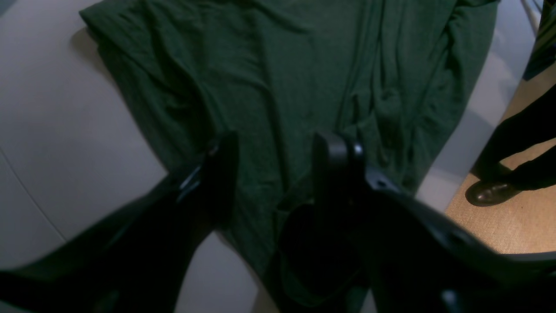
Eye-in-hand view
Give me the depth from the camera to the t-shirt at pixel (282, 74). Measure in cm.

I'd estimate 25.8 cm.

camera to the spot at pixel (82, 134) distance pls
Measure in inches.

Looks like 8.9 in.

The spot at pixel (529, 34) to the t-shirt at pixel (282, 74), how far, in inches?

Around 13.5 in.

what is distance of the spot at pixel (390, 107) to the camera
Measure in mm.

About 242 mm from the camera.

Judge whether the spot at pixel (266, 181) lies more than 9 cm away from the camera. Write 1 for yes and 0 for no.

1

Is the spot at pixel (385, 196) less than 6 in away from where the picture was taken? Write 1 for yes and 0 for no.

1

